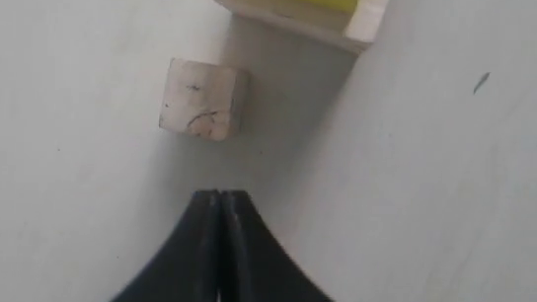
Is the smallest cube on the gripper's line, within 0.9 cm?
No.

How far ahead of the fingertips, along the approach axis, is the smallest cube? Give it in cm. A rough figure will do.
14 cm.

